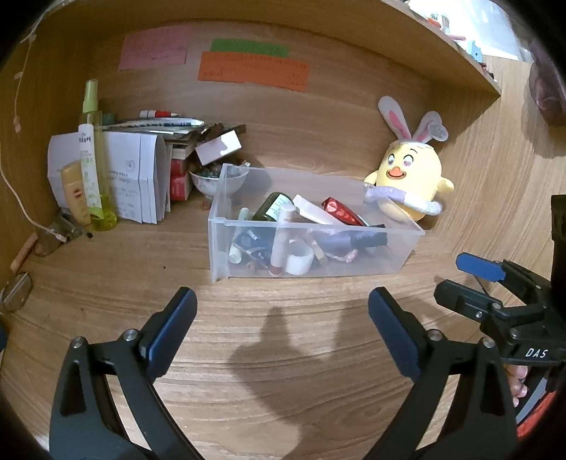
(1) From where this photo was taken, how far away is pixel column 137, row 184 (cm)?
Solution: around 24.5 cm
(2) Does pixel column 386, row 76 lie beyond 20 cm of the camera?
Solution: yes
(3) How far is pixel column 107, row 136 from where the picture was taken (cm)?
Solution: around 20.3 cm
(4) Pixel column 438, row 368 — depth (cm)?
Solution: around 4.6 cm
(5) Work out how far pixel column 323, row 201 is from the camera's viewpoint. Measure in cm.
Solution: around 34.9 cm
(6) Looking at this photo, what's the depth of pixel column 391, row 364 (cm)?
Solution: around 15.9 cm
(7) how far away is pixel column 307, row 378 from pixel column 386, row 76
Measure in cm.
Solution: around 54.8 cm
